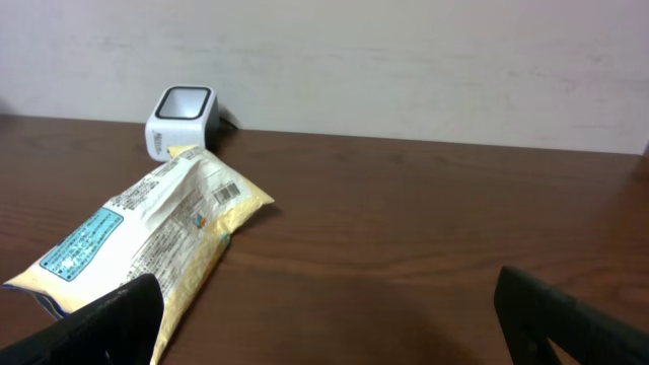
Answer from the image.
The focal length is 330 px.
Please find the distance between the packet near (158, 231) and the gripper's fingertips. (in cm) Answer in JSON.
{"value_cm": 22.4}
